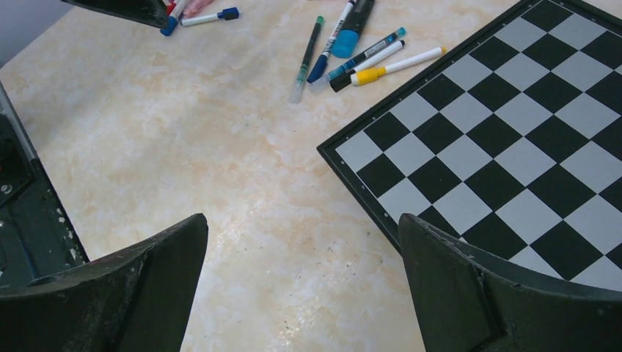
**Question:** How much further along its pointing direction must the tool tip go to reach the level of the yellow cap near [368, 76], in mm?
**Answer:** approximately 256 mm

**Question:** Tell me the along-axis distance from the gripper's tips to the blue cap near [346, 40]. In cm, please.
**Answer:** approximately 31.1 cm

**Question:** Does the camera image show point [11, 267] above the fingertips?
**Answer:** no

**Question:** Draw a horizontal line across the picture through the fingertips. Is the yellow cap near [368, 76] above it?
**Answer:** yes

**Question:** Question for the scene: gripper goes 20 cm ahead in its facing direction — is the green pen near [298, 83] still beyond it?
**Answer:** yes

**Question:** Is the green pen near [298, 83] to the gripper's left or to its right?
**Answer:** left

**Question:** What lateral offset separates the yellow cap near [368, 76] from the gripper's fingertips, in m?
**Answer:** 0.073 m right

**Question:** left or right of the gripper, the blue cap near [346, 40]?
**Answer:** right

